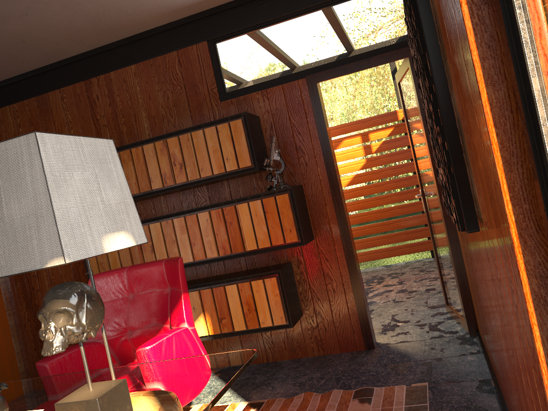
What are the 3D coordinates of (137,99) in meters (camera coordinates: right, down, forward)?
(-1.03, -0.81, 3.87)

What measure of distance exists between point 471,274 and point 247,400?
1492 millimetres

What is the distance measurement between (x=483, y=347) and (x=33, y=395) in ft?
7.78

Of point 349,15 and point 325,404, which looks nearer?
point 325,404

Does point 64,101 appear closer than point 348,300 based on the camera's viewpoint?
No

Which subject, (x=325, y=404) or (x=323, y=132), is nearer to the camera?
(x=325, y=404)

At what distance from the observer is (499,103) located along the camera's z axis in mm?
1014

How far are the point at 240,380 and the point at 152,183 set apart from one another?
57.8 inches

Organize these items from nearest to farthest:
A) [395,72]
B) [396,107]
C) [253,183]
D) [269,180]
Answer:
[269,180] < [253,183] < [395,72] < [396,107]

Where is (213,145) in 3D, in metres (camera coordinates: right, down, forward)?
(-0.40, -0.40, 3.39)

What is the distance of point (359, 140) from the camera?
21.8ft

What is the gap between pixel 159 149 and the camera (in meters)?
3.50

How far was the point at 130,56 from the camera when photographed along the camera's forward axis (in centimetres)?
386

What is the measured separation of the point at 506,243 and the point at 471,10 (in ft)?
1.62

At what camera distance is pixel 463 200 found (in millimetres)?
1524

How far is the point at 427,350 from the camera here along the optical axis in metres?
3.23

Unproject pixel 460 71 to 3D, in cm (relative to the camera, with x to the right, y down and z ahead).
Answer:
(46, -33, 126)

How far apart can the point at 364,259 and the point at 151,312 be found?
4.39 meters

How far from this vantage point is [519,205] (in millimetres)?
1016

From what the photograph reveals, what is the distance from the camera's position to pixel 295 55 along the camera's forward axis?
3.54 m

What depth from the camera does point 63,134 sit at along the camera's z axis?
43.6 inches

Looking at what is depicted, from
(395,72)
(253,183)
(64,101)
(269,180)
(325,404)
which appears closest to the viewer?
(325,404)

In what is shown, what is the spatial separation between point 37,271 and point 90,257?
354cm
